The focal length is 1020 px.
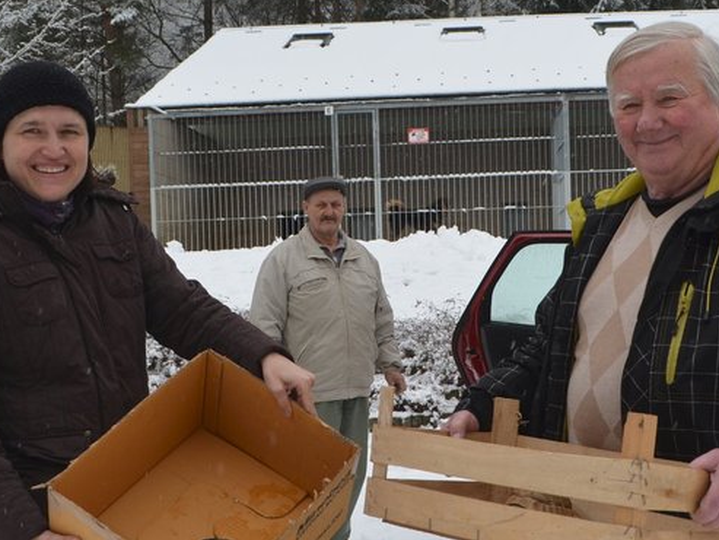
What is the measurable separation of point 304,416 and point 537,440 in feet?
1.89

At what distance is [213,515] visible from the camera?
2496mm

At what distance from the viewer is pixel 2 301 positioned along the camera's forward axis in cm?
230

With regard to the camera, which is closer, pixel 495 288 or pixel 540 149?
pixel 495 288

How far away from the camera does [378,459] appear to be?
216cm

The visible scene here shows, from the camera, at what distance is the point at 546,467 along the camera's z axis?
6.19 feet

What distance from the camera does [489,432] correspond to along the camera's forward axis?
2424 millimetres

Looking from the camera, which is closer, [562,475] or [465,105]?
[562,475]

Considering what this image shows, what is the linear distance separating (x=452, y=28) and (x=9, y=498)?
71.4 ft

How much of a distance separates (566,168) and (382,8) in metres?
14.1

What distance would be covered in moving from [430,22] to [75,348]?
876 inches

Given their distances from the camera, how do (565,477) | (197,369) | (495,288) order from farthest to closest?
1. (495,288)
2. (197,369)
3. (565,477)

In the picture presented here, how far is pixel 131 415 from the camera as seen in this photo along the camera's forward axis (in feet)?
7.45

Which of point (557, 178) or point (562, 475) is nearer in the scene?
point (562, 475)

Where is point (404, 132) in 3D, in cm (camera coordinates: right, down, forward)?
(90, -269, 2001)

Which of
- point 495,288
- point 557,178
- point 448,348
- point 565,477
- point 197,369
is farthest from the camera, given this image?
point 557,178

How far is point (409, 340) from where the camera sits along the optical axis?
34.8 ft

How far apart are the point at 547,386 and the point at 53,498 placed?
1096 mm

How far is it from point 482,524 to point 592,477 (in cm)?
30

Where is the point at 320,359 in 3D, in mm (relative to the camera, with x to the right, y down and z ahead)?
(-210, 488, 5536)

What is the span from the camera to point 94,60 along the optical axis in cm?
3001

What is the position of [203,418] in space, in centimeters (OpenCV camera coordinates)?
(-41, 39, 271)

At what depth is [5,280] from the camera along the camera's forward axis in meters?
2.31
